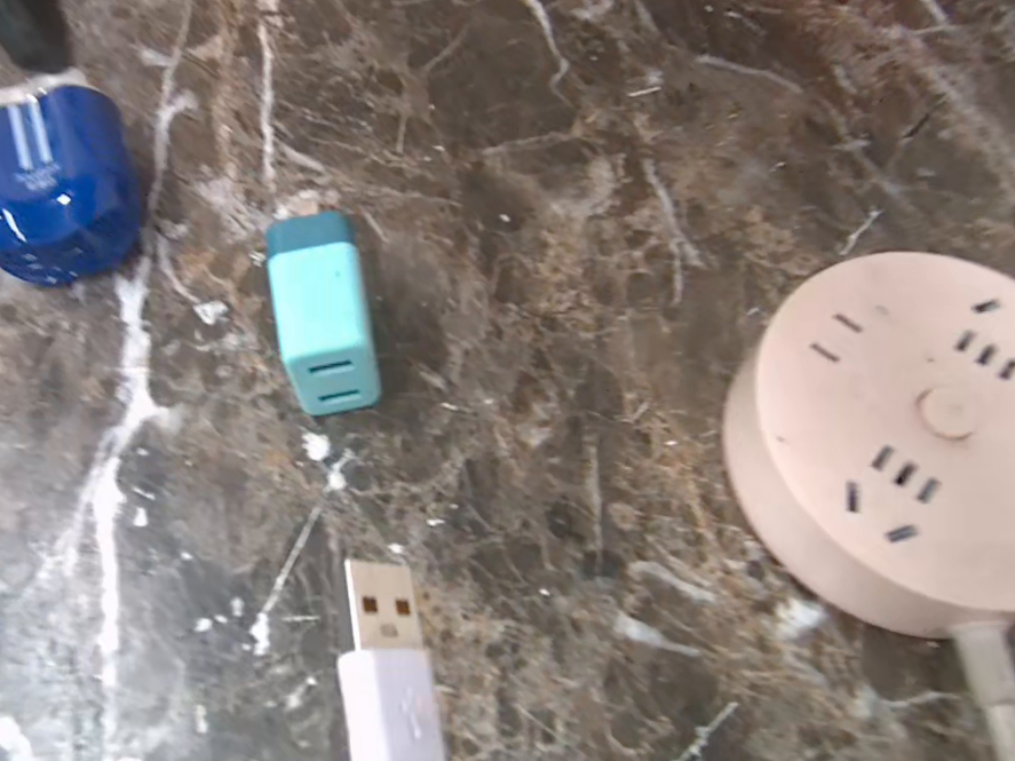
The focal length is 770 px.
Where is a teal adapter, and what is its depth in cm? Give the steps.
Position in the image: (326, 347)
Edge pixels: (275, 321), (367, 306)
Size in pixels = sqrt((367 - 275)^2 + (321 - 306)^2) = 93 px
Real size: about 2.6 cm
Distance from the camera = focal length * real size / size in pixels = 770 * 2.6 / 93 = 21.5 cm
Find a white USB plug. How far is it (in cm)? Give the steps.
Position in the image: (395, 728)
Edge pixels: (341, 690), (433, 678)
Size in pixels = sqrt((433 - 341)^2 + (690 - 678)^2) = 93 px
Real size: about 1.2 cm
Distance from the camera = focal length * real size / size in pixels = 770 * 1.2 / 93 = 9.9 cm
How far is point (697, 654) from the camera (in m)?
0.213
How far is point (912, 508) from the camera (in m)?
0.197
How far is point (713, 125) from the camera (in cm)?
29.2
